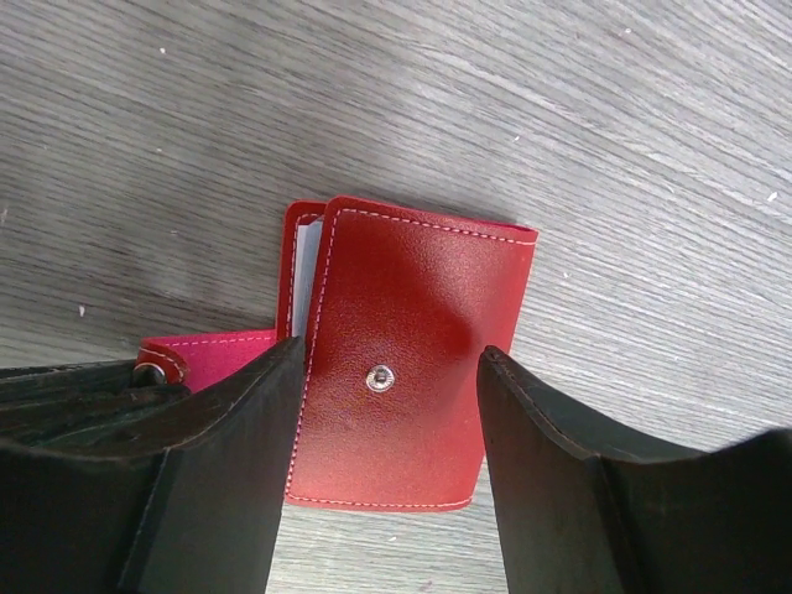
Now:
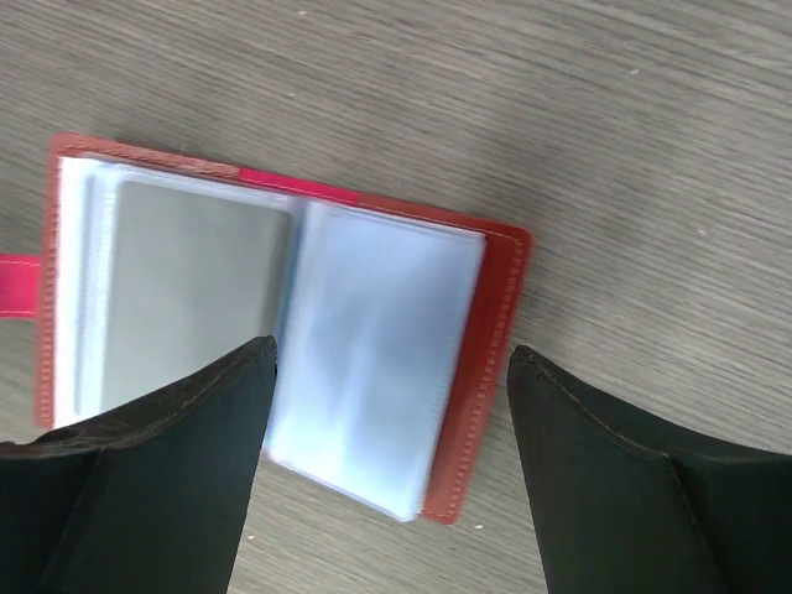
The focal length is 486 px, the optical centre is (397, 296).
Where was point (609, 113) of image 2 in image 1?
[496, 175]
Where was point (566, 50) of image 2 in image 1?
[458, 115]
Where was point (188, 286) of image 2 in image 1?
hidden
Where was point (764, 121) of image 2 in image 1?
[609, 184]
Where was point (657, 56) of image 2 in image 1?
[535, 125]
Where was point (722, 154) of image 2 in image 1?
[580, 210]
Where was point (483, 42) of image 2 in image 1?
[379, 102]
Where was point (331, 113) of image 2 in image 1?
[212, 172]
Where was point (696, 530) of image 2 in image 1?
on the gripper
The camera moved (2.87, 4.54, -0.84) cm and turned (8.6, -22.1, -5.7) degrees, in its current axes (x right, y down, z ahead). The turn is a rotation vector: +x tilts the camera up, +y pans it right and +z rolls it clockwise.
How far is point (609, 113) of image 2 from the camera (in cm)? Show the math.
Match in image 1: (496, 175)
Lens distortion: small
Corrected for the turn = (496, 175) rotated by (-8.6, 22.1, 5.7) degrees = (724, 259)
Shift in y = 259 - 113 = 146 px
Pixels from centre = 259 - 296 = -37 px
Depth = (focal length · move down - pixels from centre · move ahead) / shift = (486 · 4.54 - (-37) · (-0.84)) / 146 = (2206.44 - 31.08) / 146 = 2175.36 / 146 = 14.9 cm
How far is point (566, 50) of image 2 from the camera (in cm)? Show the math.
Match in image 1: (458, 115)
Lens distortion: small
Corrected for the turn = (458, 115) rotated by (-8.6, 22.1, 5.7) degrees = (678, 193)
Shift in y = 193 - 50 = 143 px
Pixels from centre = 193 - 296 = -103 px
Depth = (focal length · move down - pixels from centre · move ahead) / shift = (486 · 4.54 - (-103) · (-0.84)) / 143 = (2206.44 - 86.52) / 143 = 2119.92 / 143 = 14.8 cm
